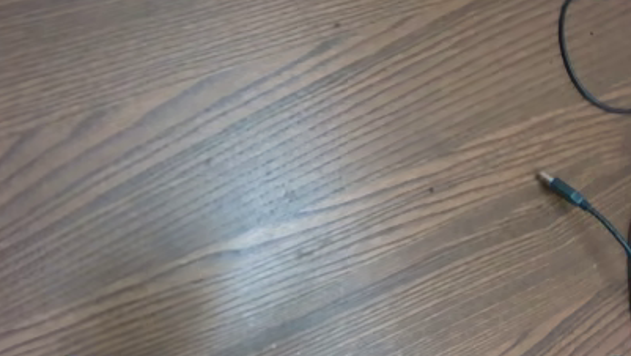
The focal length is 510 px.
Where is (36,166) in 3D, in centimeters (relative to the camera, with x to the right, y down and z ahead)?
(-19.0, -0.8, 36.3)

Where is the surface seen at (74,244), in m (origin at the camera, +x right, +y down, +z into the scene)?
(-0.164, 0.046, 0.358)

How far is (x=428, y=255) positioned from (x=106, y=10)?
306 millimetres

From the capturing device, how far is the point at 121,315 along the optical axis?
13.95 inches

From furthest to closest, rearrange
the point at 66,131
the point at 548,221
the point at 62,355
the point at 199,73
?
the point at 548,221 > the point at 199,73 > the point at 66,131 > the point at 62,355

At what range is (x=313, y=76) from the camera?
413 millimetres

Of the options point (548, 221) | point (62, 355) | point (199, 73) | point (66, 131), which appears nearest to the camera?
point (62, 355)

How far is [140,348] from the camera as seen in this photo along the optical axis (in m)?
0.352

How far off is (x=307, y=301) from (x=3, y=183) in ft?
0.732

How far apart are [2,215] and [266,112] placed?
194 mm

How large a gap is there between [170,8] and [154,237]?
6.80 inches

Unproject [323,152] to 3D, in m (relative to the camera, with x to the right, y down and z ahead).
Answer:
(0.007, -0.020, 0.403)

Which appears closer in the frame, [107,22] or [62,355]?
[62,355]

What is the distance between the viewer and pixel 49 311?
13.66 inches

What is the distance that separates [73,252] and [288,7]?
0.245m

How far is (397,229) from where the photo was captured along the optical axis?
0.402 metres

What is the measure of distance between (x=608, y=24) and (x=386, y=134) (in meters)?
0.257

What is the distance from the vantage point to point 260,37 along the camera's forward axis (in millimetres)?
411

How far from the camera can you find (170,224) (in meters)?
0.372

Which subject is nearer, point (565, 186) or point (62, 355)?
point (62, 355)

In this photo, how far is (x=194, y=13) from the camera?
1.328 ft

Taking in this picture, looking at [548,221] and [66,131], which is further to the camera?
[548,221]

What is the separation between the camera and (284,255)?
38.2cm
